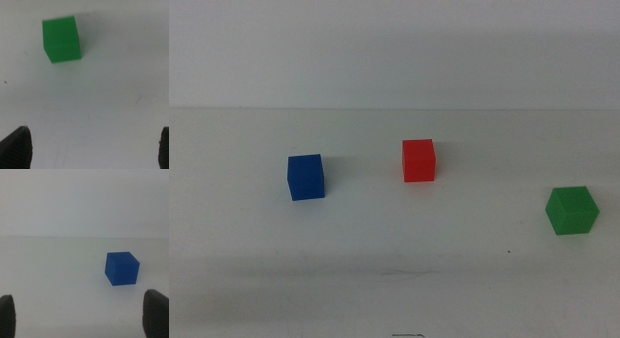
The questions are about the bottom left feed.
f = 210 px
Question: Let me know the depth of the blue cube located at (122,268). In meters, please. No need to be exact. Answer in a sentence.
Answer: The camera is separated from the blue cube located at (122,268) by 0.42 meters.

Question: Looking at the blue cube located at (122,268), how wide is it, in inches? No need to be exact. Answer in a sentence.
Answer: To grasp the blue cube located at (122,268), the gripper must open about 3 inches.

